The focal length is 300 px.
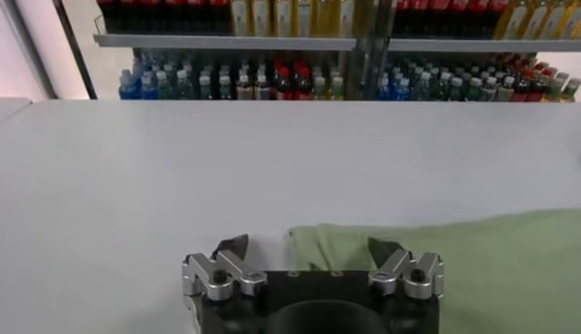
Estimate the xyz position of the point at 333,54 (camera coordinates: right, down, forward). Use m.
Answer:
(0.183, -0.498, 1.273)

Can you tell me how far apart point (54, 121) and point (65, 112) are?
0.067 feet

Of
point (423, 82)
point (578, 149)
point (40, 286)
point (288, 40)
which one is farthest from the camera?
point (423, 82)

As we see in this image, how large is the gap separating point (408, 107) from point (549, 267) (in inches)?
10.52

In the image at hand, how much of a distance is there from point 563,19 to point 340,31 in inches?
31.74

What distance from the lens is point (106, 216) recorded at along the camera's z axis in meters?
0.245

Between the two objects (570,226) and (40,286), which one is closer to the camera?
(40,286)

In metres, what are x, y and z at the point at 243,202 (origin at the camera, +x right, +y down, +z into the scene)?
(-0.041, 0.027, 0.263)

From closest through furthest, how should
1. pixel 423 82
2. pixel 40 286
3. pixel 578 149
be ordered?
pixel 40 286
pixel 578 149
pixel 423 82

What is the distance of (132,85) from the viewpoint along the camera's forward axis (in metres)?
1.096

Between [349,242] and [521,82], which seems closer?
[349,242]

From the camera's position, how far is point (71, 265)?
0.680 feet

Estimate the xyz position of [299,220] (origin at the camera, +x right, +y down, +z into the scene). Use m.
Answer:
(0.007, 0.040, 0.249)

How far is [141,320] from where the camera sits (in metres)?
0.179

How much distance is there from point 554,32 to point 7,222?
1.573 m

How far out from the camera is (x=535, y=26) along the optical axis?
3.536 ft

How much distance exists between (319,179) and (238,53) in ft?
3.723

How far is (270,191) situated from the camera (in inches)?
10.88

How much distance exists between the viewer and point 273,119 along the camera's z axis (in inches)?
15.22

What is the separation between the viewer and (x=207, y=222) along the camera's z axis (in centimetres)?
24.3

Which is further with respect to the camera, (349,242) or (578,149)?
(578,149)

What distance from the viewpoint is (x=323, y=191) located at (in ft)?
0.909

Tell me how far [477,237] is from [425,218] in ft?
0.131
